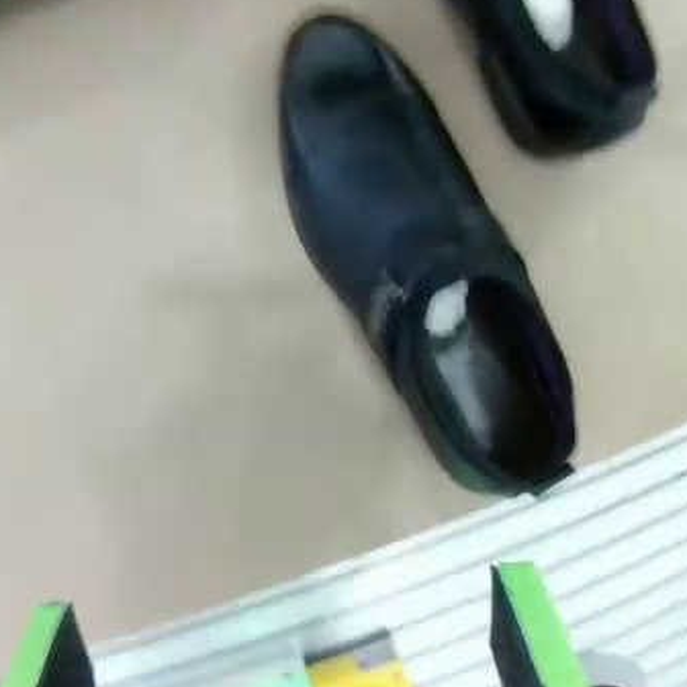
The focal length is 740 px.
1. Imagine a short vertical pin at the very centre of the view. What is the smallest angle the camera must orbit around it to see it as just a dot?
9°
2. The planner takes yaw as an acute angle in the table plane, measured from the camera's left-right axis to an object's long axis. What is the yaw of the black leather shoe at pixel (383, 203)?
68°
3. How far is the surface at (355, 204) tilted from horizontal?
43°
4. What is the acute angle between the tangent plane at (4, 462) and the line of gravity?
90°
